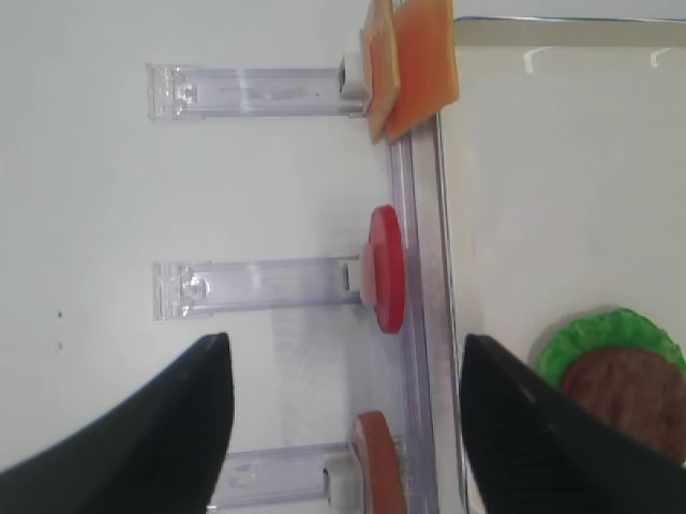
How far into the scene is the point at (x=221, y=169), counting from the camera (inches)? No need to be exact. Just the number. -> 15
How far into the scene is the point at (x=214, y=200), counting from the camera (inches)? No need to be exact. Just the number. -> 15
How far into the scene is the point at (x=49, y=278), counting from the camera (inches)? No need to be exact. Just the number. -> 14
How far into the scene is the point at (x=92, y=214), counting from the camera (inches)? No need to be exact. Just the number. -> 14
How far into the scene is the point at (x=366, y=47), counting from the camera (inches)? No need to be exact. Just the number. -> 14
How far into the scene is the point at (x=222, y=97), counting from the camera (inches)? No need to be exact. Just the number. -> 15
